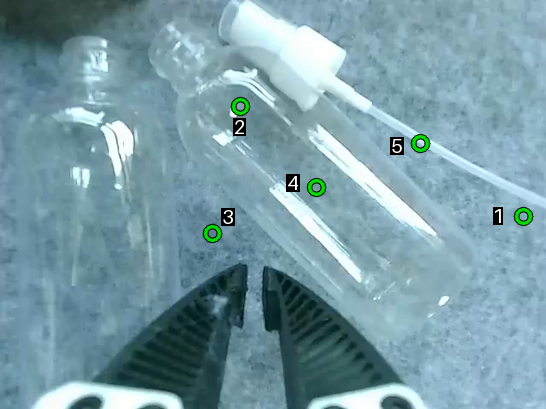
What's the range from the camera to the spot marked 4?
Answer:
13.9 centimeters
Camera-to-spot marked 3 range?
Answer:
13.3 centimeters
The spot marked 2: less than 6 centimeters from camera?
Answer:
no
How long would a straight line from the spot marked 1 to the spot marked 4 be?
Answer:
8.0 centimeters
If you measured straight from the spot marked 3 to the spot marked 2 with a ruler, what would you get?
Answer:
4.7 centimeters
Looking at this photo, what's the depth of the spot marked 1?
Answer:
14.6 centimeters
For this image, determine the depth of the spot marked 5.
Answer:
14.5 centimeters
